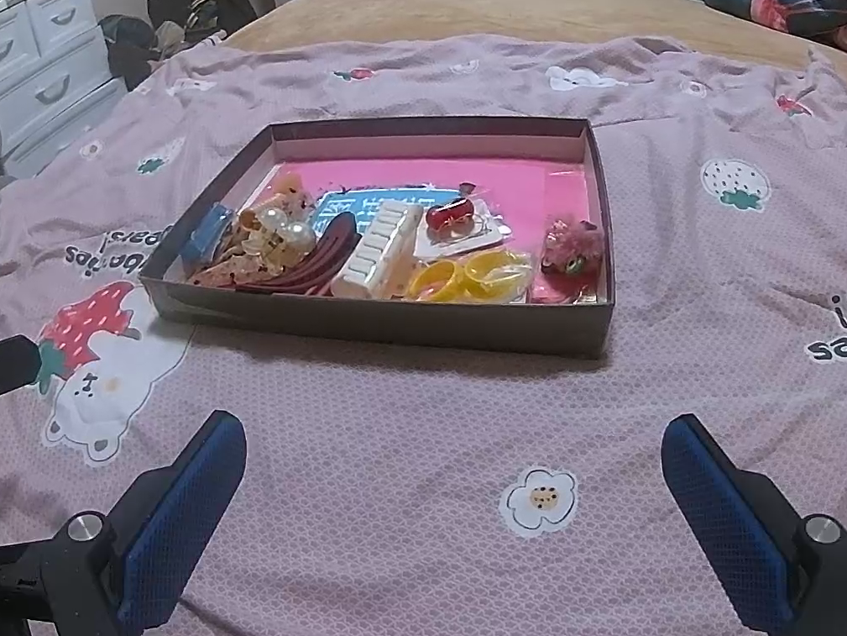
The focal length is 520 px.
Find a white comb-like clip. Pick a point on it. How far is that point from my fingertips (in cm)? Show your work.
Where the fingertips would meet: at (458, 418), depth ≈ 12.9 cm
White comb-like clip: at (376, 267), depth ≈ 29.5 cm
Ahead = object depth - fingertip depth = 29.5 - 12.9 = 16.6 cm
Right of the fingertips ≈ -4.6 cm
Down from the fingertips ≈ -4.1 cm
Straight-line distance = sqrt(ahead^2 + right^2 + down^2) = sqrt(16.6^2 + (-4.6)^2 + (-4.1)^2) = 17.7 cm
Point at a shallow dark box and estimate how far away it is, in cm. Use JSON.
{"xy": [511, 328], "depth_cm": 27.0}
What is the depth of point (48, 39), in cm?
104.7
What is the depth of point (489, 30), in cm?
82.0
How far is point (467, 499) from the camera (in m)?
0.217
